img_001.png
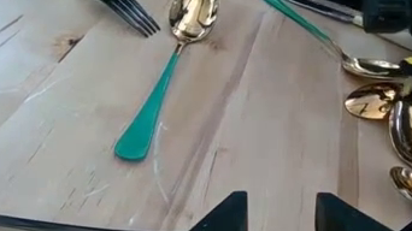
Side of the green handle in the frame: left.
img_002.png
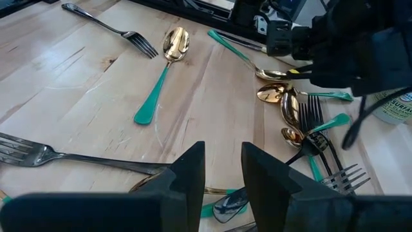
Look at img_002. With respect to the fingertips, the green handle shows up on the left side of the frame.
